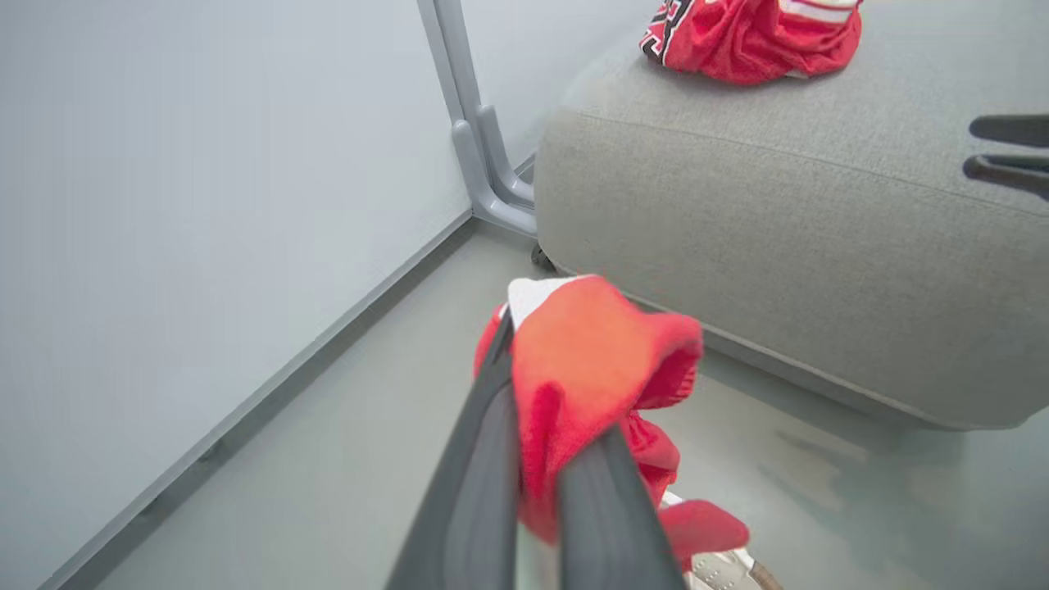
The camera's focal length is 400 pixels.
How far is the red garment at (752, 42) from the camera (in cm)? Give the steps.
Real size ≈ 19.9 cm
Edge pixels: (641, 42), (858, 42)
Apparent size = 858 - 641 = 217 px
Distance = focal length · real size / apparent size = 400 · 19.9 / 217 = 36.7 cm
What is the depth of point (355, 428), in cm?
56.3
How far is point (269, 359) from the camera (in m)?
0.54
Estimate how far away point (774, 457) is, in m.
0.47
